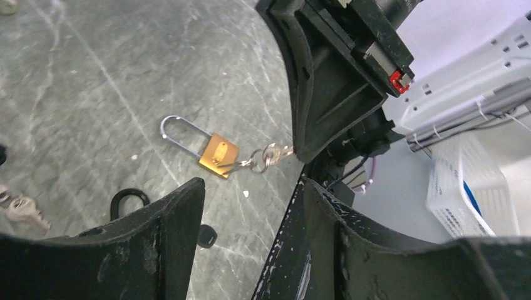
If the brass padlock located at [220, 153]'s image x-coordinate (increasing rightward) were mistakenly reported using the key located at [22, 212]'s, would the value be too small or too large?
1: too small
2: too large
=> 1
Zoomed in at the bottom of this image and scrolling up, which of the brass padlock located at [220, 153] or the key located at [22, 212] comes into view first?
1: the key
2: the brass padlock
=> 1
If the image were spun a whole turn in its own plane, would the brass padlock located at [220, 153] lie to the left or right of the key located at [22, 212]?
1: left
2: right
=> 2
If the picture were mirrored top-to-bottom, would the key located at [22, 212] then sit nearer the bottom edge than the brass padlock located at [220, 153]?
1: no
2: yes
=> 1
